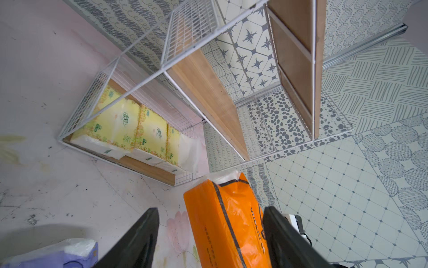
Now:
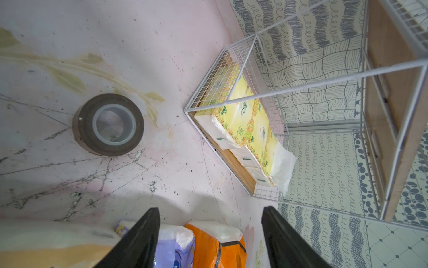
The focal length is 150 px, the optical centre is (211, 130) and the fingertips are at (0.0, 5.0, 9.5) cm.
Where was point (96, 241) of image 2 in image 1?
out of view
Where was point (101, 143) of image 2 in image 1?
out of view
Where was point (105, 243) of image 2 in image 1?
out of view
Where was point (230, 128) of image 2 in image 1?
[111, 139]
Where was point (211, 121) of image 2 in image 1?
[85, 140]
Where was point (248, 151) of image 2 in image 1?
[142, 151]
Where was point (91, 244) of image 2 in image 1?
out of view
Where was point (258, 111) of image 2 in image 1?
[146, 117]
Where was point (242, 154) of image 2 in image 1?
[142, 156]
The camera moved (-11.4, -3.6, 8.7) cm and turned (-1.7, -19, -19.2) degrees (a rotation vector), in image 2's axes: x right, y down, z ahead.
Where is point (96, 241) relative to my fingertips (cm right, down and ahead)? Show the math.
Match in image 1: out of view, so can't triangulate
Depth ≈ 11.3 cm
Right of the camera ≈ -8.7 cm
Down from the camera ≈ 7.8 cm
From the fingertips = (right, down, depth) - fingertips = (-8.7, 7.8, 11.3) - (0.0, 5.0, 9.5) = (-8.7, 2.8, 1.8) cm
Between the fingers? no
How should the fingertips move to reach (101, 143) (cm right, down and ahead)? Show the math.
Match in image 1: out of view, so can't triangulate
Depth ≈ 13.6 cm
Right of the camera = (x - centre x) · depth / focal length = (101 - 211) · 13.6 / 150 = -10.0 cm
Down from the camera = (y - centre y) · depth / focal length = (143 - 130) · 13.6 / 150 = 1.2 cm
From the fingertips = (right, down, depth) - fingertips = (-10.0, 1.2, 13.6) - (0.0, 5.0, 9.5) = (-10.0, -3.8, 4.1) cm
Between the fingers? no
